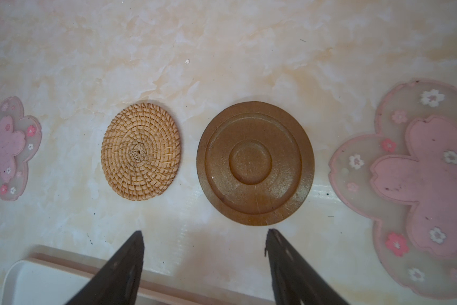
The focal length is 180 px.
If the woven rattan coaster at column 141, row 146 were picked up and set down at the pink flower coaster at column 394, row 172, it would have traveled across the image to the right.
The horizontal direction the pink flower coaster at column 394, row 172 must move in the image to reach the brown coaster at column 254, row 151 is left.
